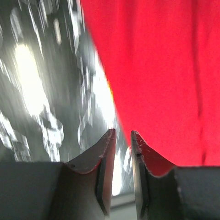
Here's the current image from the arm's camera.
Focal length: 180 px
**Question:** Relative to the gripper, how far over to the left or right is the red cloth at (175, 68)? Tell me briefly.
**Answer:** It's 7 cm to the right.

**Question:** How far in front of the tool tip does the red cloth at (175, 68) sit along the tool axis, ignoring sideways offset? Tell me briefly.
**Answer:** Roughly 12 cm ahead of the tips.

